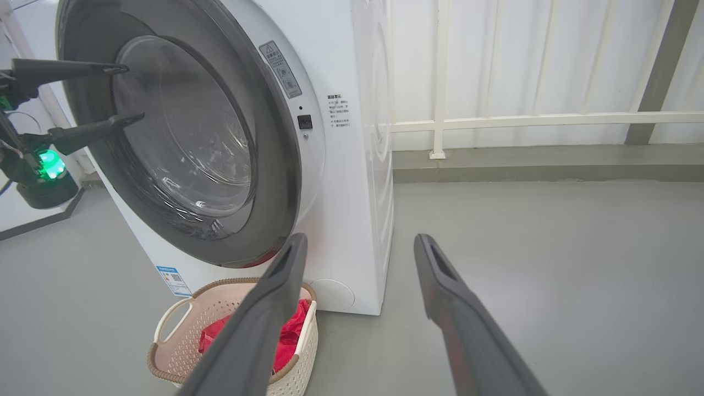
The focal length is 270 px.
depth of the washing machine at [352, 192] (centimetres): 47.4
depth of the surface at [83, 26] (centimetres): 37.9
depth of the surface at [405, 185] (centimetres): 127.6
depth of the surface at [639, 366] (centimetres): 48.3
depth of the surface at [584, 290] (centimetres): 65.2
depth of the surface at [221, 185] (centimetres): 57.3
